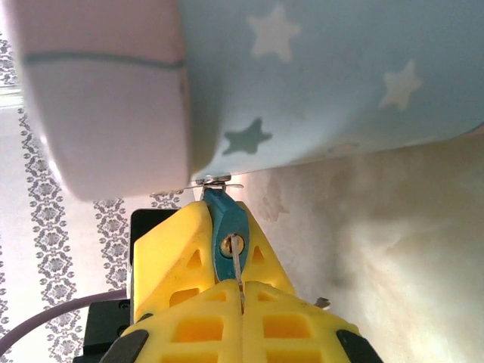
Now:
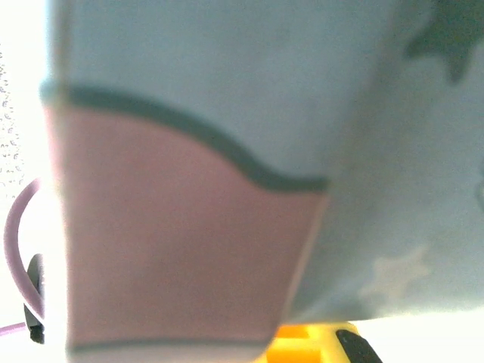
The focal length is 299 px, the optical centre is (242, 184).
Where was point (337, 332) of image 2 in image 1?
on the gripper
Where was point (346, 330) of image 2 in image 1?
on the gripper
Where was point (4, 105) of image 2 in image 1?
out of view
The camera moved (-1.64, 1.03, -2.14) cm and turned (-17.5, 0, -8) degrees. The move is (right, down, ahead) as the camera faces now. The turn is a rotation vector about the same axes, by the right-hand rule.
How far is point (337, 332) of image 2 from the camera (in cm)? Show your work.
Same point in image 1: it moves with the camera, so can't triangulate
Depth by eye: about 6.3 cm
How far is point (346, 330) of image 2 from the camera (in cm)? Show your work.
Same point in image 1: it moves with the camera, so can't triangulate
Depth by eye: about 6.5 cm
